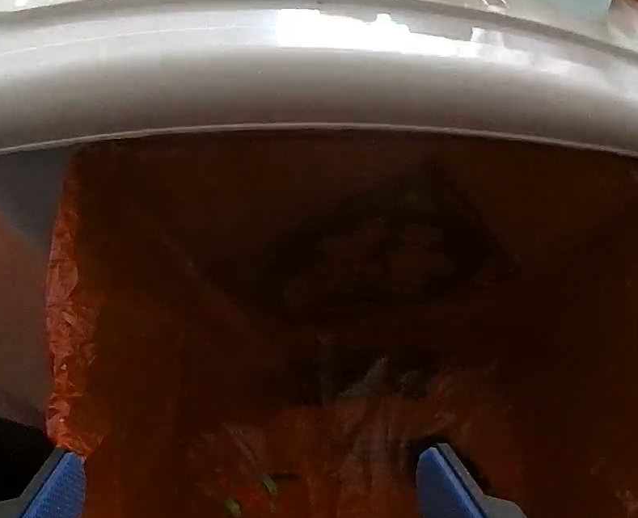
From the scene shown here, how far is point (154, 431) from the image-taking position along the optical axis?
22.0 centimetres

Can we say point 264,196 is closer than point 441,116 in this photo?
No

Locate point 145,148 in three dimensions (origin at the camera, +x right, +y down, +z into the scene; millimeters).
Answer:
(-75, -51, 208)

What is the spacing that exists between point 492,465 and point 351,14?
41.5cm

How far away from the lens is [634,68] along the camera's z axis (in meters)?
0.242

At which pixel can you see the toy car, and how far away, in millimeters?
(247, 499), 394 millimeters

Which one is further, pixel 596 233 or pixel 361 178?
pixel 596 233

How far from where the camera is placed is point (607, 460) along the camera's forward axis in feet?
1.038

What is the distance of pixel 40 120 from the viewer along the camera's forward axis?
15.8cm

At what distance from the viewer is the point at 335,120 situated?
184mm

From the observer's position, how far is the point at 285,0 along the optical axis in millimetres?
204

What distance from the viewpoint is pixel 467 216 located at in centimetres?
29.1

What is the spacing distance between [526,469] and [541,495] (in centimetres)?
3.6

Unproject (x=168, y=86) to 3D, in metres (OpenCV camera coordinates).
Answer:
(-0.051, -0.063, 0.165)

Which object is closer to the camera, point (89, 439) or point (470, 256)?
point (89, 439)

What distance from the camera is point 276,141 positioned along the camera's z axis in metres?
0.219

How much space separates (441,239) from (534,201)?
6.5 cm

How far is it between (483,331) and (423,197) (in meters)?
0.241
